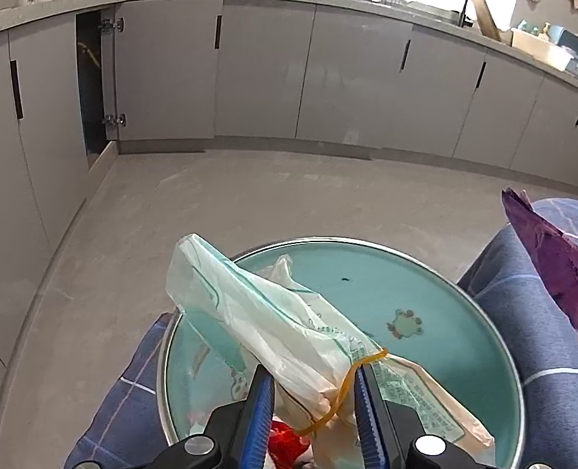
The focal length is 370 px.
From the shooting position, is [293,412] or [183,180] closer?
[293,412]

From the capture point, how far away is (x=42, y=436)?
1.957 feet

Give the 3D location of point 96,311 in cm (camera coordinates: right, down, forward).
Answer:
(-53.0, 19.6, 91.3)

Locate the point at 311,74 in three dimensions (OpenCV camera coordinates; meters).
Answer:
(0.088, -0.711, 1.545)

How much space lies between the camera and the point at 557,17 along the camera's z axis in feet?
5.87

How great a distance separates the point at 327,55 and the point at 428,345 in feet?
4.92

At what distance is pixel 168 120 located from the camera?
1579mm

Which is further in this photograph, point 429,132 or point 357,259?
point 429,132

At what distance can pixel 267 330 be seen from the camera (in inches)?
4.60

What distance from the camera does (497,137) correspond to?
1.80 metres

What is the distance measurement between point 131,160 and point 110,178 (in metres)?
0.17

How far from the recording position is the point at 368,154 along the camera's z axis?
5.973 ft

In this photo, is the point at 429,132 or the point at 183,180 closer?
the point at 183,180

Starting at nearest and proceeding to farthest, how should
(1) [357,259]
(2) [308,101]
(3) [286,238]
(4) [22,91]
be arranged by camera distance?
(1) [357,259]
(4) [22,91]
(3) [286,238]
(2) [308,101]

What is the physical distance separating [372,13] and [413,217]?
0.91 m

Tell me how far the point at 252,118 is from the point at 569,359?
163.0 centimetres

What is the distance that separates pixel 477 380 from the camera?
0.22 metres

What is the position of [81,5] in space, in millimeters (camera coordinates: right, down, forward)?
(-649, -736, 873)

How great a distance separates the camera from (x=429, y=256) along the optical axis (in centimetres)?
130.7

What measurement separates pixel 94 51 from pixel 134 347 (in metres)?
1.28

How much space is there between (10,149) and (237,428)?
0.91 meters

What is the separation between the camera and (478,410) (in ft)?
0.69

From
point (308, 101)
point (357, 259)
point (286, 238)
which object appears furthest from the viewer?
point (308, 101)
